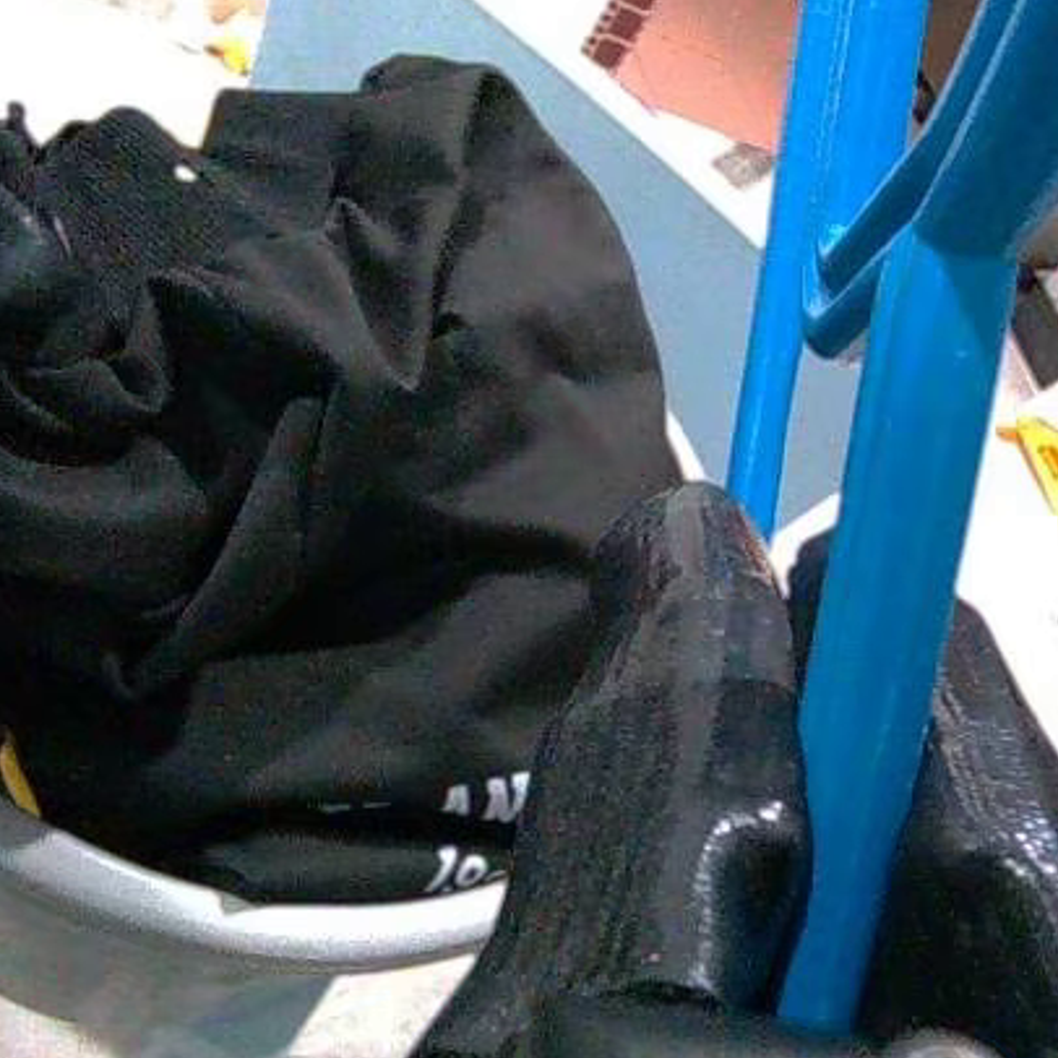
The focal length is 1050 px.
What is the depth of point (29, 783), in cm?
25.9
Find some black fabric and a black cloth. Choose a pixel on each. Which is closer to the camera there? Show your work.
Black fabric: at (663, 850), depth: about 5.8 cm
Black cloth: at (251, 439), depth: about 24.4 cm
Depths: 5.8 < 24.4
Closer: black fabric
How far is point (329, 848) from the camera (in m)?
0.27
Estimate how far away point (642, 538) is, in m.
0.08
